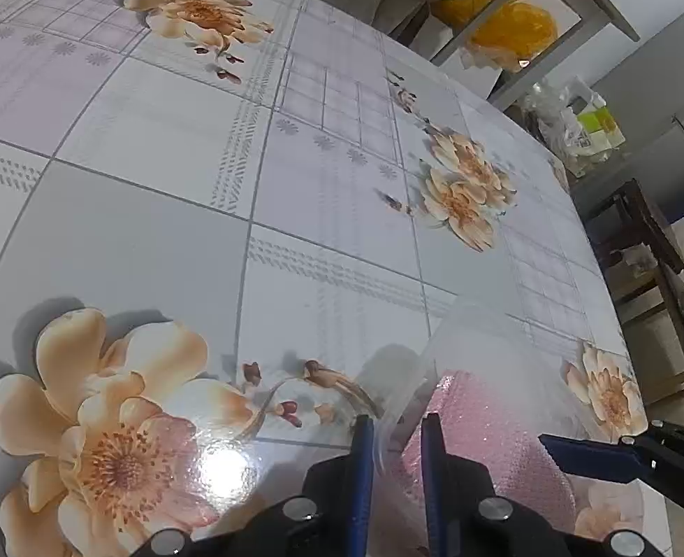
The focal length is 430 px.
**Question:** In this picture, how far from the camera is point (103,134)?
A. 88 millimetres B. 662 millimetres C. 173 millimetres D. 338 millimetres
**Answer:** C. 173 millimetres

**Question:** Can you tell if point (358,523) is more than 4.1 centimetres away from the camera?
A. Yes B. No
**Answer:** A. Yes

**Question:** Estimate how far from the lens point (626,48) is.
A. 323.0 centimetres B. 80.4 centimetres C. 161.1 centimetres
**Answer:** C. 161.1 centimetres

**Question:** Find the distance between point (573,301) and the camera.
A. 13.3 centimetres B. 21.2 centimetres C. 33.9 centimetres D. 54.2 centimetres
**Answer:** C. 33.9 centimetres

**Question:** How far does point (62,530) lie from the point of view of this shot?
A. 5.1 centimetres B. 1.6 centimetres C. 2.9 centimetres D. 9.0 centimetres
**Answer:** D. 9.0 centimetres

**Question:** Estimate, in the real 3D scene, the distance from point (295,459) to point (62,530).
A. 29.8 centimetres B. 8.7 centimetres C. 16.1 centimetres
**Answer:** B. 8.7 centimetres

